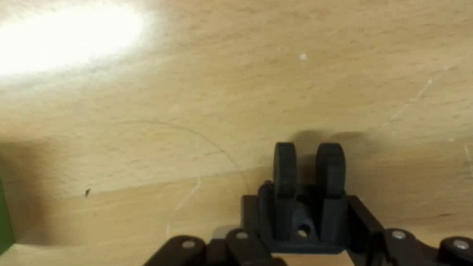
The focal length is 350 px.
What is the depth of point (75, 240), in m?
0.206
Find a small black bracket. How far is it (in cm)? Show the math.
Location: (295, 214)
Endpoints: (242, 197), (346, 197)
Size in pixels = 346 − 242 = 104 px
True size ≈ 4.5 cm
Depth = focal length × true size ÷ size in pixels = 350 × 4.5 ÷ 104 = 15.1 cm
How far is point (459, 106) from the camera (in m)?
0.149
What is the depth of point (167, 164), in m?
0.178
